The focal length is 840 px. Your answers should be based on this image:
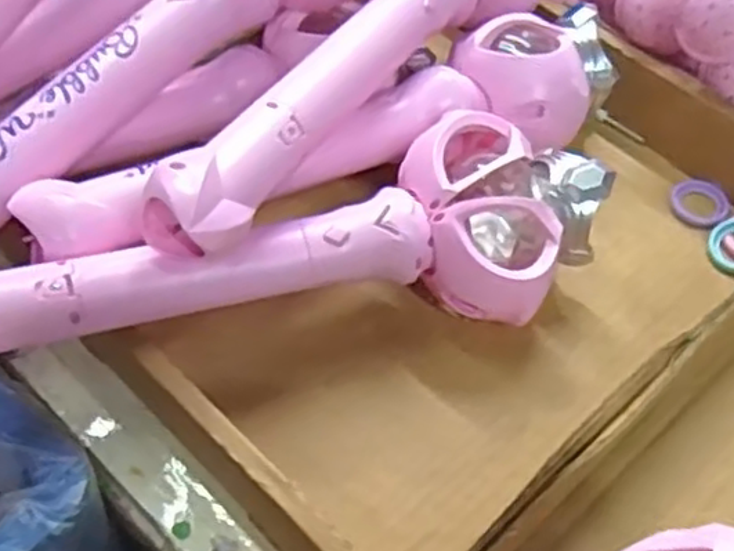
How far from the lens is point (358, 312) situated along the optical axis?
19.50 inches

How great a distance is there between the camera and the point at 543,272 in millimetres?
443

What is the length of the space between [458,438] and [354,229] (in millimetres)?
125

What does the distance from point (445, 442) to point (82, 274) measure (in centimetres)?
20.3

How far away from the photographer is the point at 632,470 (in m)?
0.434

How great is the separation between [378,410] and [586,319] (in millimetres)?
137

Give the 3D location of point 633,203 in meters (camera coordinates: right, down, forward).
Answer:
(0.174, -0.044, 0.542)

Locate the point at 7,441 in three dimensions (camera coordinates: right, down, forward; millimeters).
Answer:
(-183, 87, 431)

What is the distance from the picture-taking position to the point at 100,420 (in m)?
0.468

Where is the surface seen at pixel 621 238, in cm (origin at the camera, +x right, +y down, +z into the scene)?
(16.2, -2.2, 52.8)

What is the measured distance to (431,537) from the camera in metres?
0.408

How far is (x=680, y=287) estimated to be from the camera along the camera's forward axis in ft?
1.649

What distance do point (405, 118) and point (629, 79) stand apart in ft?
0.580

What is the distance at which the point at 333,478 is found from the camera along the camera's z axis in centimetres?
43.0

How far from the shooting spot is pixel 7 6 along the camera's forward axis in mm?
469

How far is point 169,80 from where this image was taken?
48.7cm
